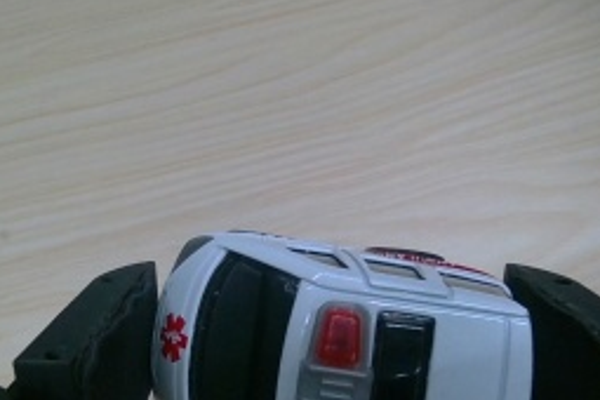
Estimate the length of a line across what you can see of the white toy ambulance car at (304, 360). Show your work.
Actual size ≈ 5.4 cm
Edge pixels: (156, 343), (528, 387)
Size in pixels = √((528 − 156)² + (387 − 343)²) = 375 px
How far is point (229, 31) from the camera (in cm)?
26.0
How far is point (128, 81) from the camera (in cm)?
24.5
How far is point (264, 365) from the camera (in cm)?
7.1
